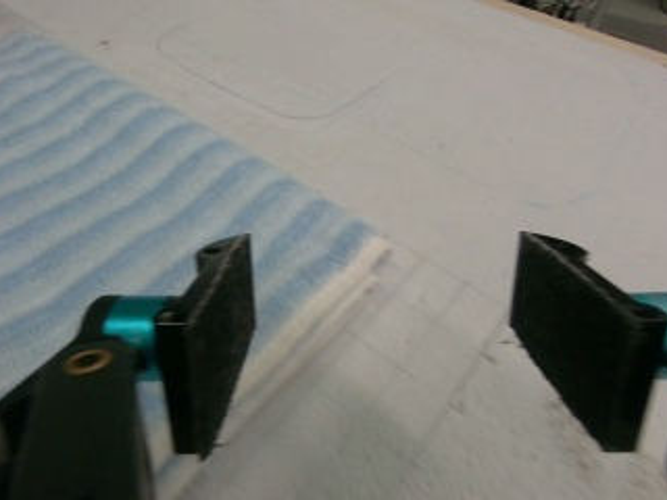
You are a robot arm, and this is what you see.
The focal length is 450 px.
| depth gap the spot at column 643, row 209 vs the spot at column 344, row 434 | 7.1 centimeters |
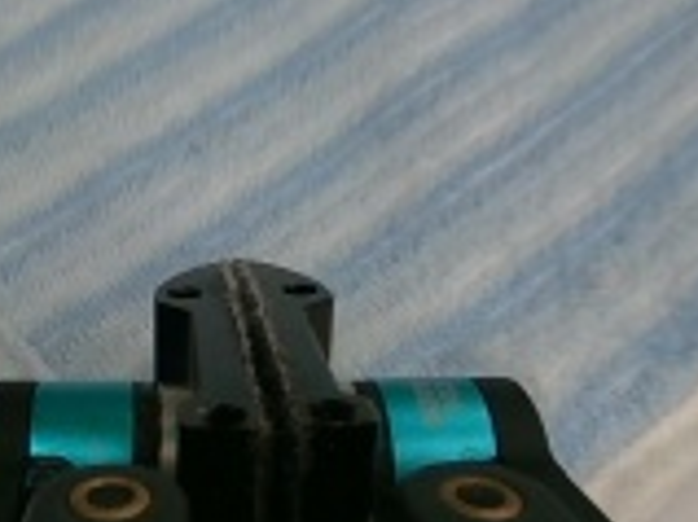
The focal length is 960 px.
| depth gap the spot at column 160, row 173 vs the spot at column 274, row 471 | 8.0 centimeters |
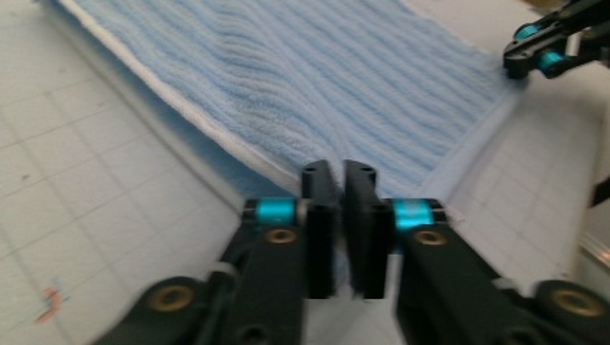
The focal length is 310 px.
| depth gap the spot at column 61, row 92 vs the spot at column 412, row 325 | 8.2 centimeters |
